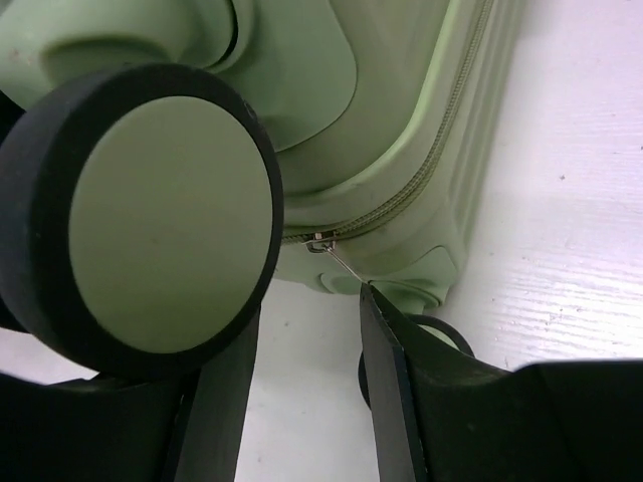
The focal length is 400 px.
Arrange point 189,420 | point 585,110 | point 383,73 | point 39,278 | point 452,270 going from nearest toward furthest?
point 39,278, point 189,420, point 383,73, point 452,270, point 585,110

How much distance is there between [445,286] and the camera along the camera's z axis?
0.210m

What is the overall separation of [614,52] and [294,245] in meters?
0.260

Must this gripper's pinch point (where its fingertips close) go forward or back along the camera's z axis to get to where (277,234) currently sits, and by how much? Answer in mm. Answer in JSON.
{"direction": "back", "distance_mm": 59}

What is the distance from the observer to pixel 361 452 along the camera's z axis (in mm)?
221

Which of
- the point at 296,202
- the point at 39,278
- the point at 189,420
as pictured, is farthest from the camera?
the point at 296,202

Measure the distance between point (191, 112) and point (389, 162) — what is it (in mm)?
65

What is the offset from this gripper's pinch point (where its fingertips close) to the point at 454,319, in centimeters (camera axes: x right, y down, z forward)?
(8.1, 2.5, 8.0)

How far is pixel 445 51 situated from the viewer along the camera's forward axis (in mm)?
131

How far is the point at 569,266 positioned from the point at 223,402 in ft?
0.648

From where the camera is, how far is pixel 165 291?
0.069 metres

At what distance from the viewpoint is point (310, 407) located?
0.247 m

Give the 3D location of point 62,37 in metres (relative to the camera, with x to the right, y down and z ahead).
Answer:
(-0.047, -0.037, 0.071)

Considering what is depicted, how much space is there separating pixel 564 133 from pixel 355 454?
0.233 meters

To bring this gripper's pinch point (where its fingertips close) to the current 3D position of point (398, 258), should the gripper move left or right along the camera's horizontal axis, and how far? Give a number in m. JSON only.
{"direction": "right", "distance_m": 0.035}

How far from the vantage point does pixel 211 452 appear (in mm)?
90

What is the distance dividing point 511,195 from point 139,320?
23.8cm

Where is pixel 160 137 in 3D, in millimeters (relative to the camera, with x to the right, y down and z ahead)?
(-27, -17, 64)

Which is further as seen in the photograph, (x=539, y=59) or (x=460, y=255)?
(x=539, y=59)

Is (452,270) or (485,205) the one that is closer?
(452,270)

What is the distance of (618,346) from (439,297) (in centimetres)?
8.6

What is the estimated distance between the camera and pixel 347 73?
0.097 m

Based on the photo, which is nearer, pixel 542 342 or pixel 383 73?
pixel 383 73

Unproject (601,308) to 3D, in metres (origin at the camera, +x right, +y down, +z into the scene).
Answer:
(0.140, 0.033, 0.198)

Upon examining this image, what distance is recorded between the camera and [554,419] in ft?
0.107

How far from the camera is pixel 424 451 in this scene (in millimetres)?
64

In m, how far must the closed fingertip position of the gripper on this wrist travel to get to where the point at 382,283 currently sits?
0.052
